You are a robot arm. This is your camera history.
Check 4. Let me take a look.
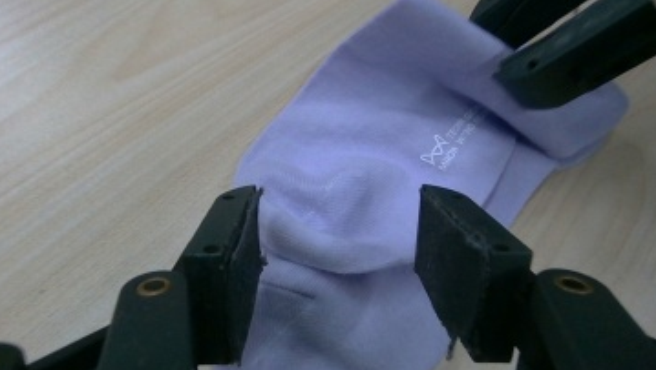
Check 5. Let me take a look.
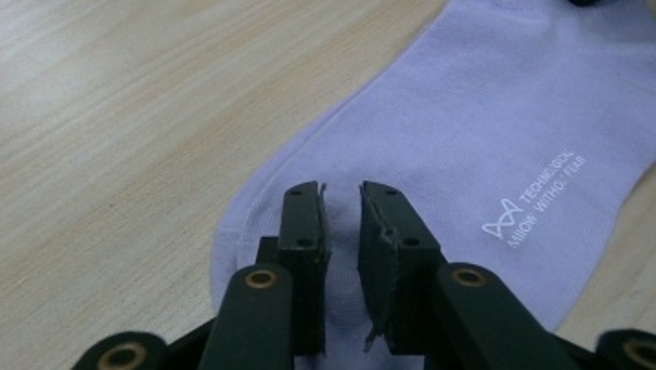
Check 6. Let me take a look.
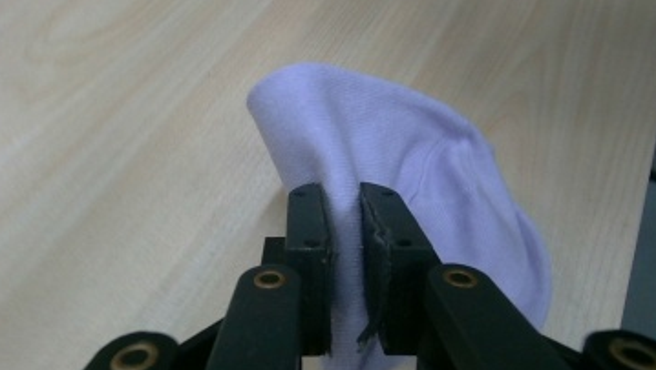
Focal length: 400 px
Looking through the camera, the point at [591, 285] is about 15.3 cm away.
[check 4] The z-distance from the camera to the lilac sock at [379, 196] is 13.4 cm.
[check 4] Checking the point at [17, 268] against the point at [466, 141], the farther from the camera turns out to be the point at [466, 141].
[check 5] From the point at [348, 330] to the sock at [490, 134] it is 8.6 cm.
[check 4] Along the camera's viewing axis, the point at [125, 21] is 17.8 cm out.
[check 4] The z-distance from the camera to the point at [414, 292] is 11.5 cm.
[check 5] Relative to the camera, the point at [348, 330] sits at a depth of 8.8 cm.
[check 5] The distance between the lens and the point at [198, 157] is 12.8 cm.
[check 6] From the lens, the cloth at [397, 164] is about 11.4 cm away.
